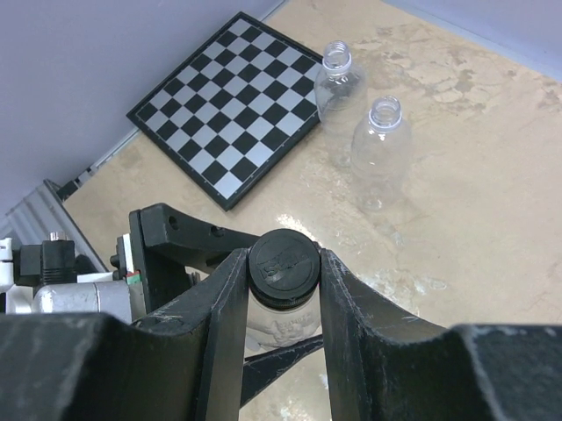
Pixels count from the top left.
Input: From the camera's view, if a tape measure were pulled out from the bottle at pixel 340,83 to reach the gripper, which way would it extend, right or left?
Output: left
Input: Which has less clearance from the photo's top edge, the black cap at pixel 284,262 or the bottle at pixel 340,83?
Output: the bottle
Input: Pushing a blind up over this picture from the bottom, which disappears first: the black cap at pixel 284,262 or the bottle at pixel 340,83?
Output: the black cap
